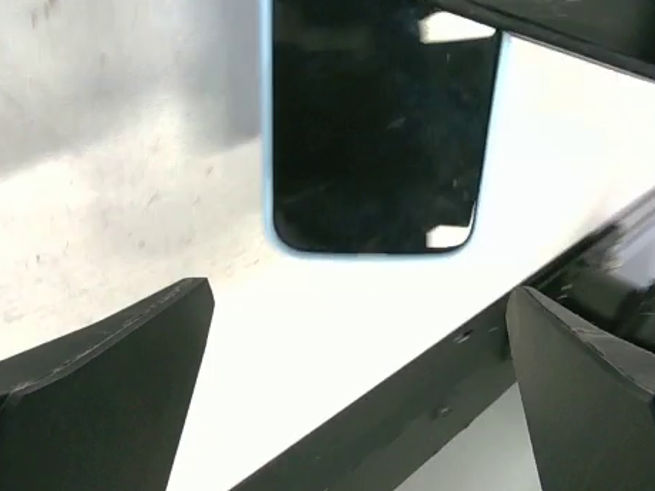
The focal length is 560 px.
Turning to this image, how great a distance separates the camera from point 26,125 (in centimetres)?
18.4

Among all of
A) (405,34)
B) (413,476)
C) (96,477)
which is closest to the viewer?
(96,477)

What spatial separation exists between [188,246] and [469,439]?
395 mm

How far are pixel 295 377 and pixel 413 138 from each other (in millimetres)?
189

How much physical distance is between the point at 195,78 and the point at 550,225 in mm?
348

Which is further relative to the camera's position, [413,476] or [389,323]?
[413,476]

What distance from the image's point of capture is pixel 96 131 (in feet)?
0.65

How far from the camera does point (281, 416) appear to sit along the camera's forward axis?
0.33 m

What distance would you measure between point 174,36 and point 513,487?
2.258ft

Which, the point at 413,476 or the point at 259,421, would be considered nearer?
the point at 259,421

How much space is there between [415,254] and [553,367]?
3.45 inches

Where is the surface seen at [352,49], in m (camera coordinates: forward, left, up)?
(0.164, -0.008, 0.058)

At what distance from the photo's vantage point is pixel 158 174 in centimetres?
21.9

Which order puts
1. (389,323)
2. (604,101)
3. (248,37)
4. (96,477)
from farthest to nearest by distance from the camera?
(604,101) → (389,323) → (248,37) → (96,477)

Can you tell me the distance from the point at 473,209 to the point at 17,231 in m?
0.15

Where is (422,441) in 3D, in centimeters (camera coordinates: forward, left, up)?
(46.5, -7.9, -16.3)

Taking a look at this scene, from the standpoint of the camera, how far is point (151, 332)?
11.7 cm

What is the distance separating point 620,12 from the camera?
147 mm

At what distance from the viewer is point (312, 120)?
0.17m

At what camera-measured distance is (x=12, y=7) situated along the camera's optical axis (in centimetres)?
16.9

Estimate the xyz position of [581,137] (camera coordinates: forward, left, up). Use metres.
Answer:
(0.432, -0.205, 0.087)

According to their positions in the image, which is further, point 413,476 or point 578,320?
point 413,476

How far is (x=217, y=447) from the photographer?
0.30 metres
